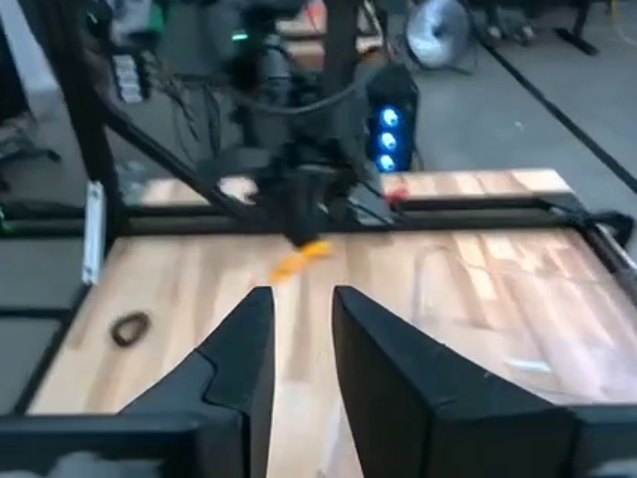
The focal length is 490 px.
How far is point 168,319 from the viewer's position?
633mm

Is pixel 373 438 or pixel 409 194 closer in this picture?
pixel 373 438

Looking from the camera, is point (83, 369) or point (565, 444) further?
point (83, 369)

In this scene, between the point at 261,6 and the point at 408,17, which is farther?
the point at 408,17

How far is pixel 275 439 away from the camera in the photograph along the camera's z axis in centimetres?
50.0

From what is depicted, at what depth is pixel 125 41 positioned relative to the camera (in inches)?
66.99

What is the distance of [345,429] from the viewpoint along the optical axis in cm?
51.1

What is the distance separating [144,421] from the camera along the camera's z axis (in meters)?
0.034

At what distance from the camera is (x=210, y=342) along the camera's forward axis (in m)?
0.075

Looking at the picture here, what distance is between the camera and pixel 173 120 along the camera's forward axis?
1.912 metres

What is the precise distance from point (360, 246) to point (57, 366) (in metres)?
0.452

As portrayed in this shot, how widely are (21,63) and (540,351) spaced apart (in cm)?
347.3

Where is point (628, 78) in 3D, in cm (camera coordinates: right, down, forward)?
(222.1, -115.8, 371.7)

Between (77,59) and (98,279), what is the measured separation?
0.314 meters

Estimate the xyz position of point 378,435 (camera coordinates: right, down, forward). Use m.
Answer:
(0.009, 0.032, 0.080)

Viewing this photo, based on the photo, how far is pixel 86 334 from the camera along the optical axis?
61.1 centimetres

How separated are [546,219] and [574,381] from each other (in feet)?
0.973

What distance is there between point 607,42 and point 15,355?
16.358 feet

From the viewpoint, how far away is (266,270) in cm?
71.5

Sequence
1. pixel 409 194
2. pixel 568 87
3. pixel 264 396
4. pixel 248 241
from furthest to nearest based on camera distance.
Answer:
pixel 568 87, pixel 409 194, pixel 248 241, pixel 264 396

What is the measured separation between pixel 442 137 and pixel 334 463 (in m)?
2.736

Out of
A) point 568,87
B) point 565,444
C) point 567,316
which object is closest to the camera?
point 565,444

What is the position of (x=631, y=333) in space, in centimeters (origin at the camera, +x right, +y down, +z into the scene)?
(36.8, 11.1, 61.7)
